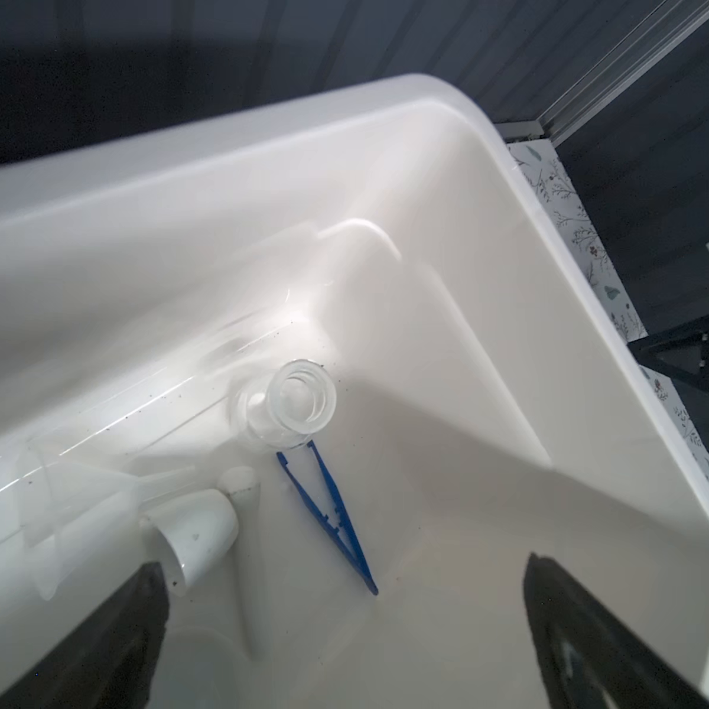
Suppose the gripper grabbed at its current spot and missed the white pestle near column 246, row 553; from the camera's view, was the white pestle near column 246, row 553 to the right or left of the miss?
left
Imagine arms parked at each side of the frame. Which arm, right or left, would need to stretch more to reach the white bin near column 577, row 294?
left
